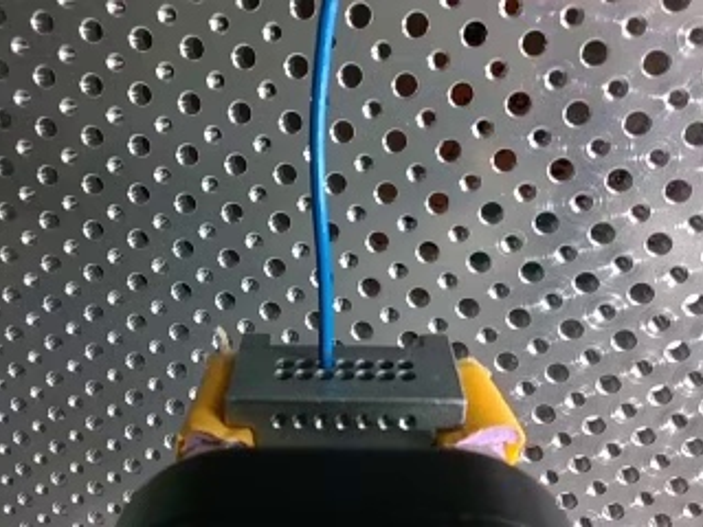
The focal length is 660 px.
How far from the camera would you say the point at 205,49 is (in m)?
0.245

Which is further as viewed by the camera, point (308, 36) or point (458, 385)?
point (308, 36)

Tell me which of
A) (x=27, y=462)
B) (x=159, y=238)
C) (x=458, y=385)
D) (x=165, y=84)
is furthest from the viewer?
(x=27, y=462)

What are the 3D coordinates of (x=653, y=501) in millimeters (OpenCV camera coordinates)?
(128, 101, 283)

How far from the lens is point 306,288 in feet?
0.899

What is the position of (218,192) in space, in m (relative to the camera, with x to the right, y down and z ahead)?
(-0.053, -0.029, 0.265)

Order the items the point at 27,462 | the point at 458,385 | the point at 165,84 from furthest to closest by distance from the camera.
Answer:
the point at 27,462 > the point at 165,84 > the point at 458,385

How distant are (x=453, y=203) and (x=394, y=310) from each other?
53mm

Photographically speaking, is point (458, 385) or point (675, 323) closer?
point (458, 385)

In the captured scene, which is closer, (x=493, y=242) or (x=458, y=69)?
(x=458, y=69)

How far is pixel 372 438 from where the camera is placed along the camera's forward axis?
0.115m

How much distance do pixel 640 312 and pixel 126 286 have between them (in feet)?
0.693

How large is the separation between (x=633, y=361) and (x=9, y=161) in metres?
0.266

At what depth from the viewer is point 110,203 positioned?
27.4cm

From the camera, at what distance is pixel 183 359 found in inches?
11.66

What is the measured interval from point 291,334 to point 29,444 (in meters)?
0.156

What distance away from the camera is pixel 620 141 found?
9.21 inches

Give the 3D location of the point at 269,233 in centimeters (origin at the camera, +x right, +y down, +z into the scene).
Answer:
(-3.3, -1.2, 26.7)

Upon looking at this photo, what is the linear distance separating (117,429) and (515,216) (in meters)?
0.212

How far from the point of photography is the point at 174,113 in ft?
0.840

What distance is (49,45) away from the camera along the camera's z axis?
0.255 metres

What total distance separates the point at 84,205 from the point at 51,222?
0.069 ft

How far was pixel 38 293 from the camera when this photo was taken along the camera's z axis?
11.66 inches
